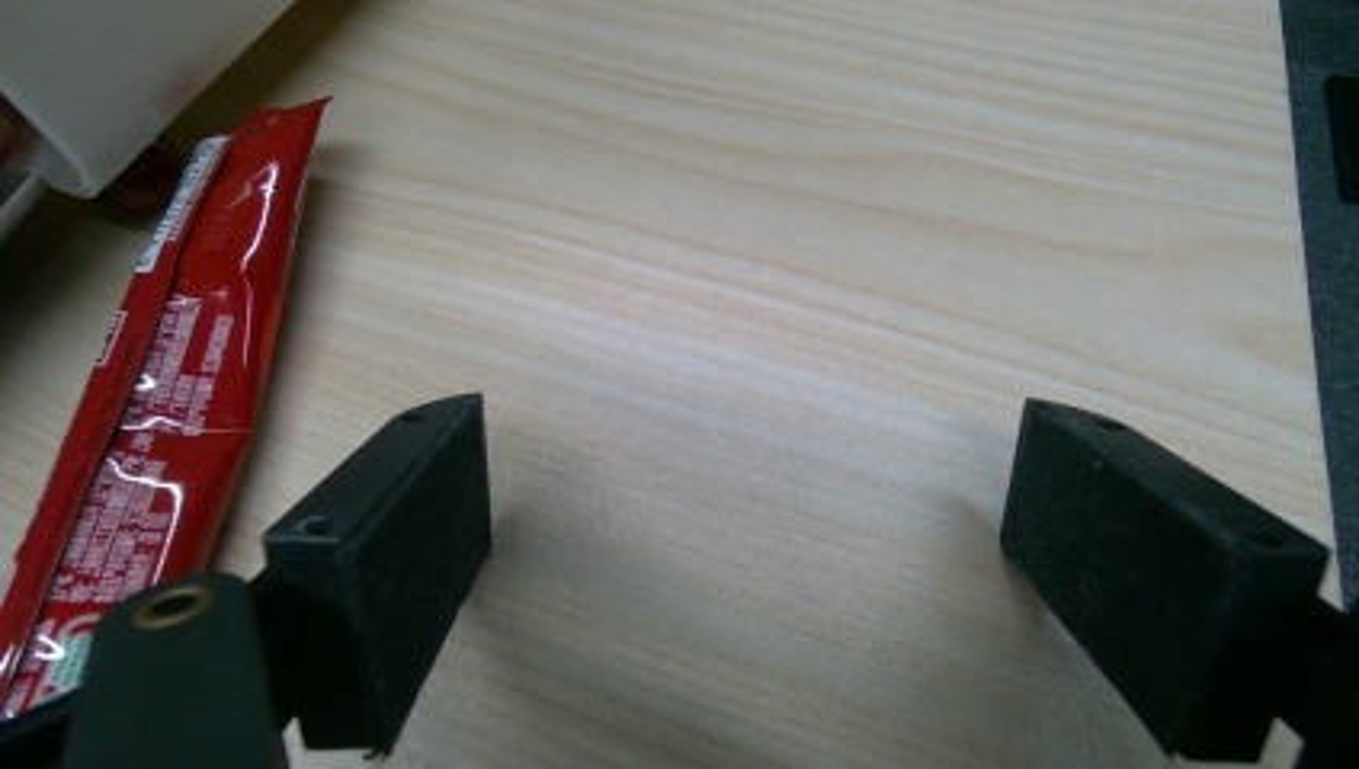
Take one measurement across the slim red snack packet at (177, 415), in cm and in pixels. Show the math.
Actual span ≈ 2.3 cm
Opposite edges: (92, 380), (246, 444)
Span in the image = √((246 − 92)² + (444 − 380)²) = 167 px
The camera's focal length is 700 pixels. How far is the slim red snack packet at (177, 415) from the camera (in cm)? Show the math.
Distance from the camera = focal length × actual span ÷ span in the image = 700 × 2.3 ÷ 167 = 9.6 cm
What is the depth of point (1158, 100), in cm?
15.0
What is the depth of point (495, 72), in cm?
15.3
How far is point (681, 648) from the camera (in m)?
0.094
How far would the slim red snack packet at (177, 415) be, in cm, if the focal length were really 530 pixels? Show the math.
Distance from the camera = focal length × actual span ÷ span in the image = 530 × 2.3 ÷ 167 = 7.3 cm
